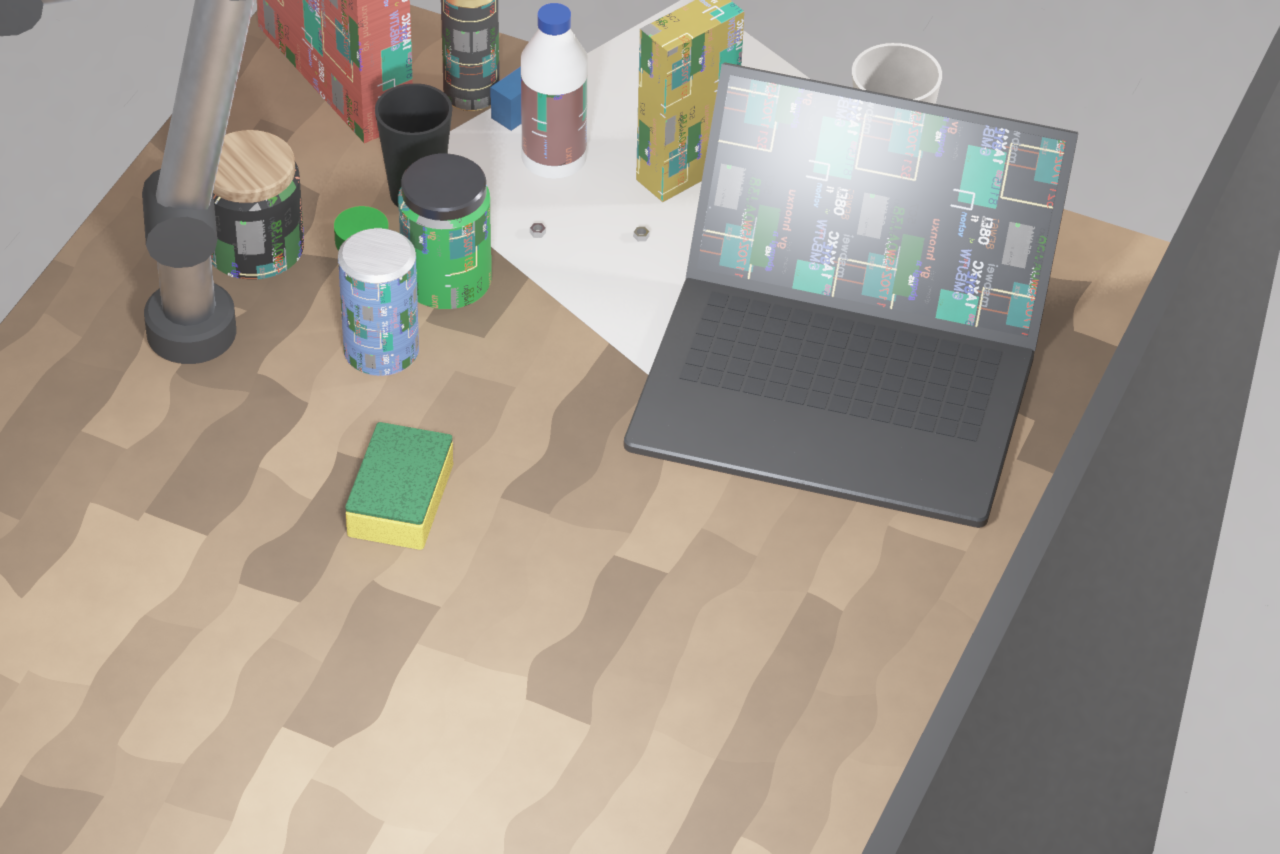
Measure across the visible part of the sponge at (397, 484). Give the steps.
Physical span ≈ 7.2 cm
Edge pixels: (359, 471), (440, 499)
Span in the image = √((440 - 359)² + (499 - 471)²) = 86 px
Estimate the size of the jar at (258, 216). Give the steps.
Physical span ≈ 13.1 cm
Edge pixels: (256, 278), (261, 131)
Span in the image = √((261 - 256)² + (278 - 131)²) = 147 px
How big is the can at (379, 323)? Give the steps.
Physical span ≈ 13.1 cm
Edge pixels: (375, 229), (382, 375)
Span in the image = √((382 - 375)² + (375 - 229)²) = 146 px
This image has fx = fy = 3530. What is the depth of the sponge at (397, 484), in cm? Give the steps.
Depth = focal length × physical span / span in the image = 3530 × 7.2 / 86 = 295.5 cm
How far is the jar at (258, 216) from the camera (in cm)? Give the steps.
Depth = focal length × physical span / span in the image = 3530 × 13.1 / 147 = 314.6 cm
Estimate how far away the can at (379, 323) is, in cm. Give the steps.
Depth = focal length × physical span / span in the image = 3530 × 13.1 / 146 = 316.7 cm
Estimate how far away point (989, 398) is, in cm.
305.6
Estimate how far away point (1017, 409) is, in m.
3.050
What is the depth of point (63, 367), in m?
3.078
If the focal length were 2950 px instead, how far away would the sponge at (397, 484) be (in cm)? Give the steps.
Depth = focal length × physical span / span in the image = 2950 × 7.2 / 86 = 247.0 cm
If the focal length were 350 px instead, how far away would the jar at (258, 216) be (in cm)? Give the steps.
Depth = focal length × physical span / span in the image = 350 × 13.1 / 147 = 31.2 cm
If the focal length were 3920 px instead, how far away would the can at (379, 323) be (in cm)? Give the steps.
Depth = focal length × physical span / span in the image = 3920 × 13.1 / 146 = 351.7 cm
